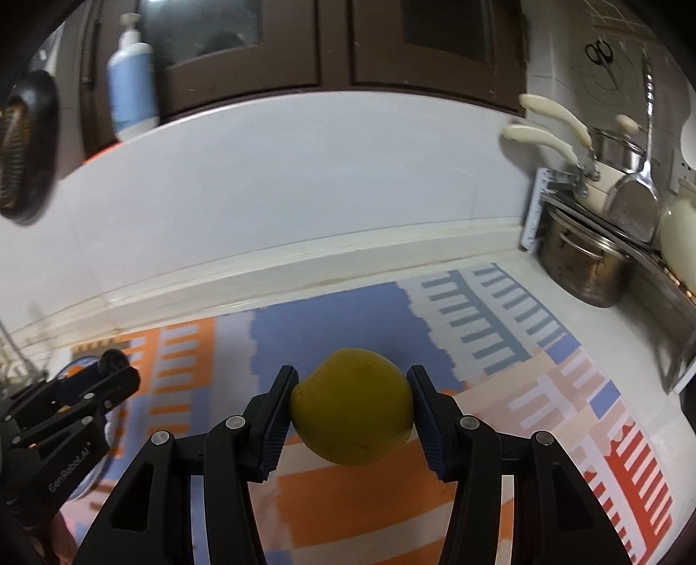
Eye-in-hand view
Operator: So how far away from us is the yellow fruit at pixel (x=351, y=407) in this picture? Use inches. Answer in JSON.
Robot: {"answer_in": 3}
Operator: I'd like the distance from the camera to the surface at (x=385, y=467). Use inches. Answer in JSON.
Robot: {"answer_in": 7}
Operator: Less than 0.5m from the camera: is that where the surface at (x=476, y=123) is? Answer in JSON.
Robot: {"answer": true}
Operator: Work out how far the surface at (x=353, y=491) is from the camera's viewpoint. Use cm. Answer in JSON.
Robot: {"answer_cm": 16}
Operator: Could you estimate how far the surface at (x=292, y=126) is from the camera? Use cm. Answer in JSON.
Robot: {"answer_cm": 24}
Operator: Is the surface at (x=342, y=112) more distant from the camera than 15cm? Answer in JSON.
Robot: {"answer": true}
